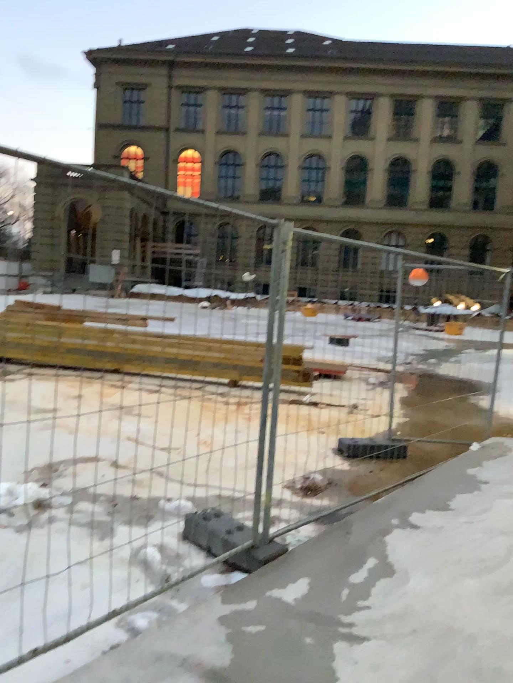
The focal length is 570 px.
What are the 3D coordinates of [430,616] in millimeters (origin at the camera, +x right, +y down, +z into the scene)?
(820, 1326, 2664)

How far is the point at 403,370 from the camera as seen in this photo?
4375mm

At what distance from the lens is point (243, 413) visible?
3023 millimetres

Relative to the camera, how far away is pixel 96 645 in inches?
95.4

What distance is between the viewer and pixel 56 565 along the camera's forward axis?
3.01 meters

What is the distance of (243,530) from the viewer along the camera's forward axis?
3.20m

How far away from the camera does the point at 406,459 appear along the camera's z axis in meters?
4.61

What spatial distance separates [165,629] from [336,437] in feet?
5.60

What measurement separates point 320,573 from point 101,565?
117 centimetres

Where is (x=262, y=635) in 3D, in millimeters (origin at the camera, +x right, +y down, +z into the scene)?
(28, 1320, 2486)

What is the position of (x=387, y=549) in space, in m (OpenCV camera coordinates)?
(0.76, 1.25, 3.29)

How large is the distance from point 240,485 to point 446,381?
8.32 feet

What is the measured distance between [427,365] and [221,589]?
2.60 meters

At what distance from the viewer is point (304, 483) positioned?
360 cm

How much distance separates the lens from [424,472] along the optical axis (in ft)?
15.2

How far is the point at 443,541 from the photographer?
3.41 metres

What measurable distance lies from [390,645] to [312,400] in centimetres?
147
